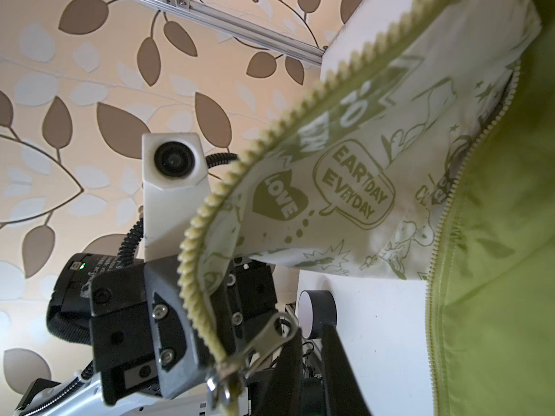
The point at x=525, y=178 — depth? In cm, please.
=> approximately 15.1 centimetres
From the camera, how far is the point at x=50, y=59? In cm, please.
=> approximately 63.3 centimetres
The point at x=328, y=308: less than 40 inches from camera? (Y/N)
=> Y
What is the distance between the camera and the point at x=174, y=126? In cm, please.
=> approximately 69.1 centimetres
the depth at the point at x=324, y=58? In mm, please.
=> approximately 684 millimetres
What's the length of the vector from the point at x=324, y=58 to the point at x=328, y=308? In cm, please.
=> approximately 62.3 centimetres
